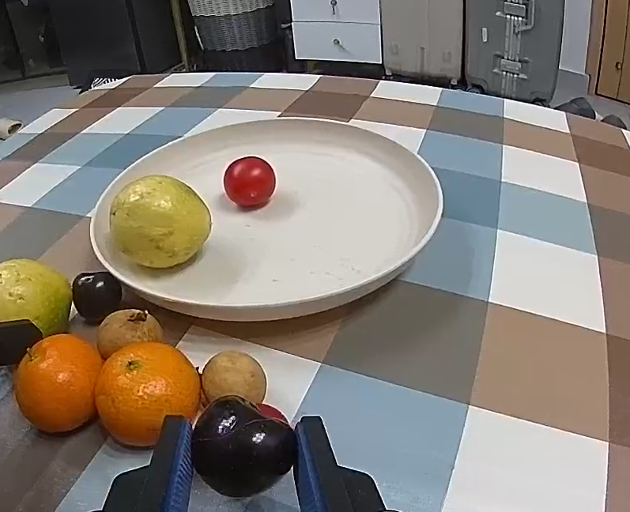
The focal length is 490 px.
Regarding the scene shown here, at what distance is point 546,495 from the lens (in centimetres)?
14.9

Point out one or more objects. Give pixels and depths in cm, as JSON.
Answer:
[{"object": "dark plum", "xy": [243, 454], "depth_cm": 10.6}]

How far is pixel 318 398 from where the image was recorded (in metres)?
0.187

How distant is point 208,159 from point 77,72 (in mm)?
3009

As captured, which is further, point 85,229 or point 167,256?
point 85,229

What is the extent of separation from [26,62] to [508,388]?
386.9cm

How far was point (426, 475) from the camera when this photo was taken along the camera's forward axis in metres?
0.159

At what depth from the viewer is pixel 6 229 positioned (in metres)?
0.309

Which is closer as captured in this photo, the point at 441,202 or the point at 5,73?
the point at 441,202

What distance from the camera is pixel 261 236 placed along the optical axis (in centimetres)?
26.9

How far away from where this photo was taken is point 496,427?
173 mm

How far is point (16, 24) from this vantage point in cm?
277.1

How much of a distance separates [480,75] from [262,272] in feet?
6.589

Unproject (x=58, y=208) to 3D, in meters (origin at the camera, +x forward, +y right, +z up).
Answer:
(0.326, -0.189, 0.040)

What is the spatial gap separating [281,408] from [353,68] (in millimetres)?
2243

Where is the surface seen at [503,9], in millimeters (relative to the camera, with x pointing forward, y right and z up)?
(1686, 790, 1009)

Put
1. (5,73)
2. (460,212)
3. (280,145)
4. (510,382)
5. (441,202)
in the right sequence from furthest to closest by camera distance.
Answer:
(5,73)
(280,145)
(460,212)
(441,202)
(510,382)

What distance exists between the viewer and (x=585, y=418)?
0.568 feet
